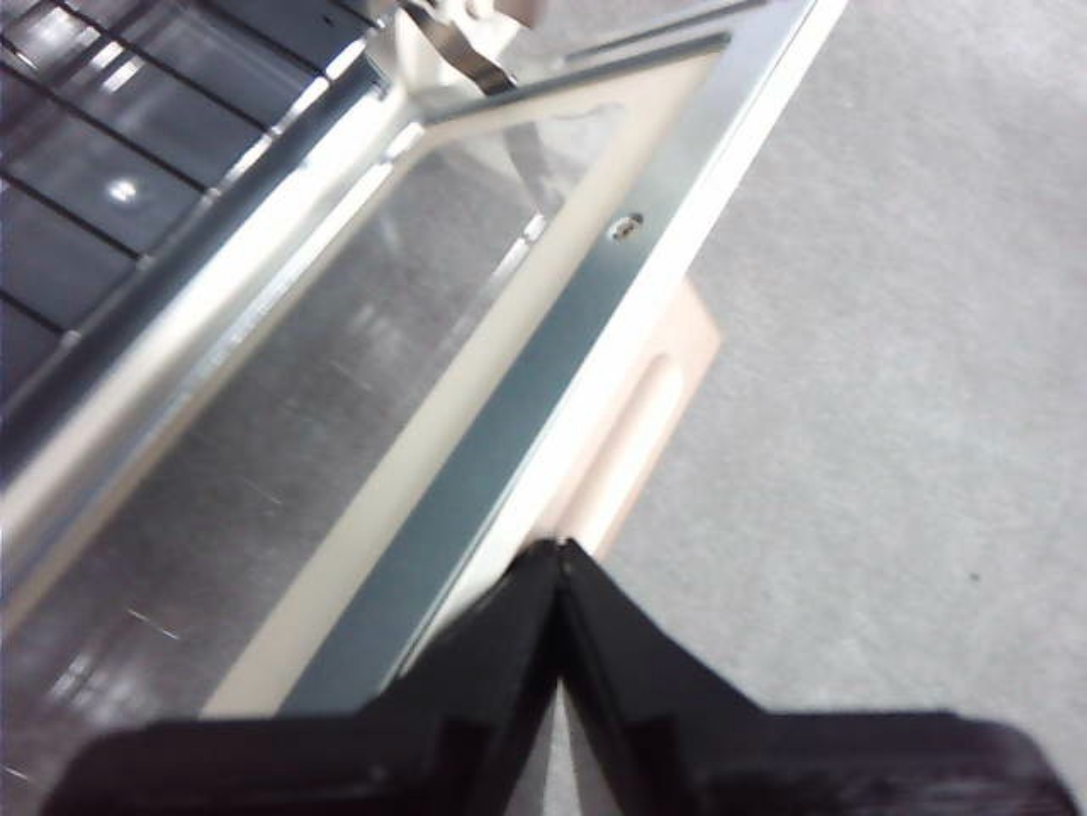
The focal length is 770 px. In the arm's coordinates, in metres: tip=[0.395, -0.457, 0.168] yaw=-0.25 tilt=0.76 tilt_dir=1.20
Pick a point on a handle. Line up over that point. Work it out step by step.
Handle: at (636, 432)
Spot straight below the gripper: (509, 668)
Offset right in the picture ≈ 0.019 m
Offset up in the picture ≈ 0.038 m
Picture right, in the arm's axes = (cos(yaw), sin(yaw)) = (cos(-0.25), sin(-0.25)) = (0.969, -0.247)
Picture up, in the arm's axes = (-sin(yaw), cos(yaw)) = (0.247, 0.969)
Move = offset right · picture right + offset up · picture up = 0.019 · (0.969, -0.247) + 0.038 · (0.247, 0.969) = (0.028, 0.032) m
Goal = tip + move = (0.395, -0.457) + (0.028, 0.032) = (0.423, -0.425) m
Distance to move = √(0.028² + 0.032²) = 0.043 m
Lined up before moving (within 0.02 m)? 0.043 ≥ 0.02, so no
